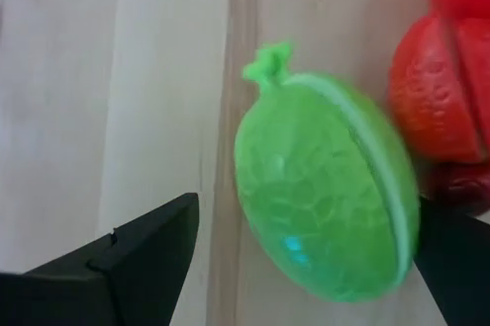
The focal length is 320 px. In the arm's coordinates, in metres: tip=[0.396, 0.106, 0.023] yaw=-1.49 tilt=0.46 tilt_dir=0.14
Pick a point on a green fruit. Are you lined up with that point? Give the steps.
Green fruit: at (324, 212)
Where the gripper would land: (301, 207)
Error right in the picture ~ 0.005 m
Error up in the picture ~ 0.000 m
Picture right, in the arm's axes = (cos(yaw), sin(yaw)) = (cos(-1.49), sin(-1.49)) = (0.081, -0.997)
Picture up, in the arm's axes = (-sin(yaw), cos(yaw)) = (0.997, 0.081)
Move = error right * picture right + error up * picture up = 0.005 * (0.081, -0.997) + 0.000 * (0.997, 0.081) = (0.000, -0.005) m
Goal = tip + move = (0.396, 0.106) + (0.000, -0.005) = (0.396, 0.101) m
Distance to move = sqrt(0.000**2 + (-0.005)**2) = 0.005 m
Lined up (within 0.02 m)? 0.005 < 0.02, so yes
